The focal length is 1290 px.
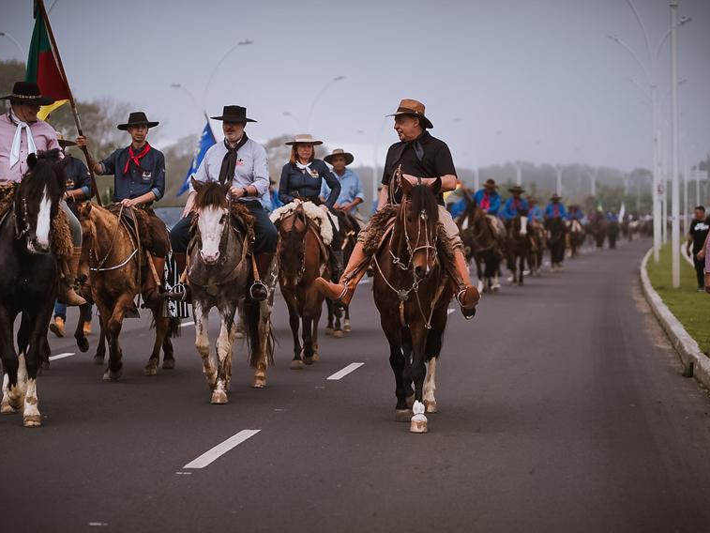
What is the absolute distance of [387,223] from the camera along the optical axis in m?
10.9

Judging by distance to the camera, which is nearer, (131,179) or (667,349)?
(131,179)

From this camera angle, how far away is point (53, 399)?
11.9 m

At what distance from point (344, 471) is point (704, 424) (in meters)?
3.82

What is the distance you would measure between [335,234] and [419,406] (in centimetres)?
673

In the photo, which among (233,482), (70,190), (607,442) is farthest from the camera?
(70,190)

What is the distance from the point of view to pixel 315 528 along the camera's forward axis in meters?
6.99

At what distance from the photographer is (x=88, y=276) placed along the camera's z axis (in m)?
13.1

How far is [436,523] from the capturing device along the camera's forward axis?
7.16 metres

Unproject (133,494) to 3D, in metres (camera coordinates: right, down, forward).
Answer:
(-1.33, 1.38, 7.75)

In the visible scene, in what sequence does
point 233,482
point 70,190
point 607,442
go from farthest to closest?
point 70,190 > point 607,442 > point 233,482

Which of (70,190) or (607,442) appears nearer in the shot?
(607,442)

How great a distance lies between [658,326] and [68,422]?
1333 cm

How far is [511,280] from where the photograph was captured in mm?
36160

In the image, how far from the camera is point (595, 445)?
977cm

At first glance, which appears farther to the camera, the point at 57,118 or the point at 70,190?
the point at 57,118

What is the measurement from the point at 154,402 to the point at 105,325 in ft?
6.72

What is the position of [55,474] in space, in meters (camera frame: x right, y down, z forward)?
(-1.94, 1.34, 8.32)

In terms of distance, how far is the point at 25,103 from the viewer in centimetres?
1137

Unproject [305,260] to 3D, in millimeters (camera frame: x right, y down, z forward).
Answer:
(-617, -76, 15980)

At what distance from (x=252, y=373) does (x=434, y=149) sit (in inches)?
162

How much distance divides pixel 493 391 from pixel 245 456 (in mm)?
4284

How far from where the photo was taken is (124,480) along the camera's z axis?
8153mm
